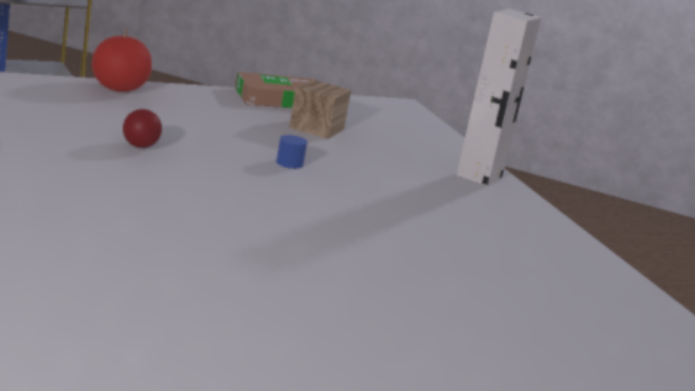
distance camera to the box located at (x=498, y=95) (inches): 43
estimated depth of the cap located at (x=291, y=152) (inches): 41
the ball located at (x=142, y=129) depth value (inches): 40
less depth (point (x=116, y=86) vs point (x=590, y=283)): point (x=590, y=283)
